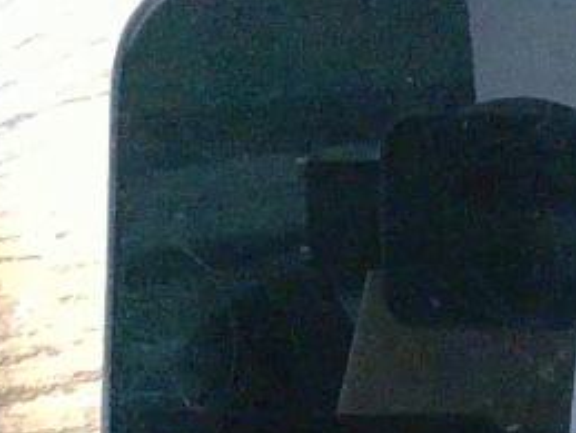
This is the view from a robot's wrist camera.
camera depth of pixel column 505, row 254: 0.083 m
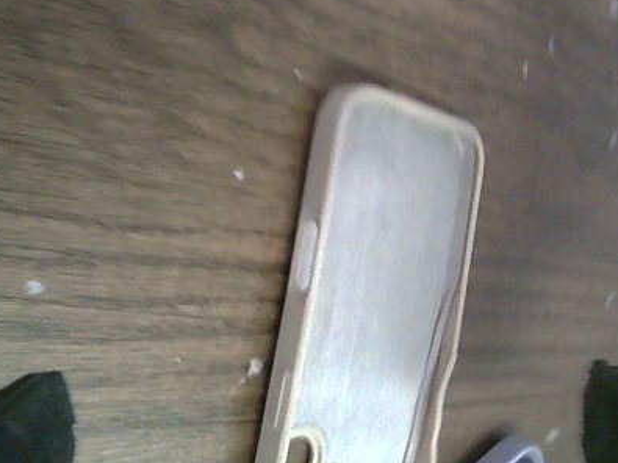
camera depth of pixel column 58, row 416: 0.091 m
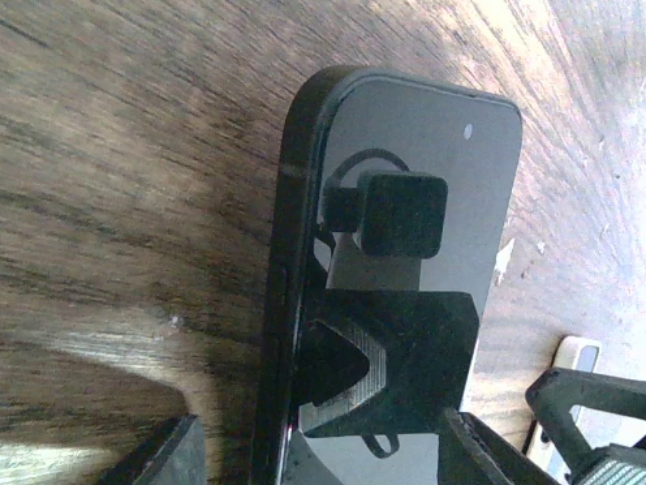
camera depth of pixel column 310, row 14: 0.094 m
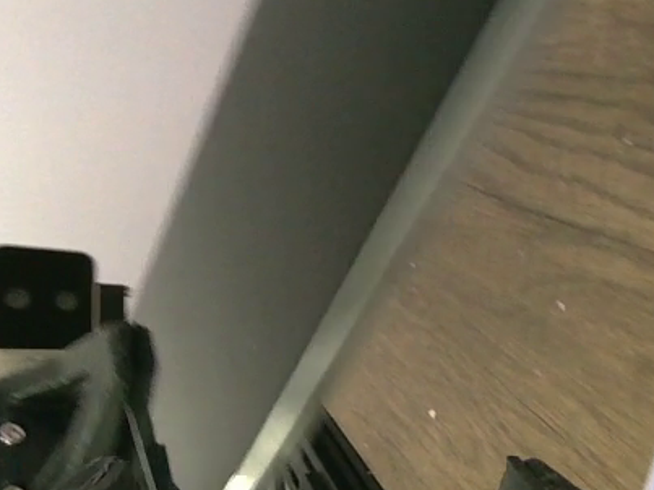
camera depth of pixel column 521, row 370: 0.260 m
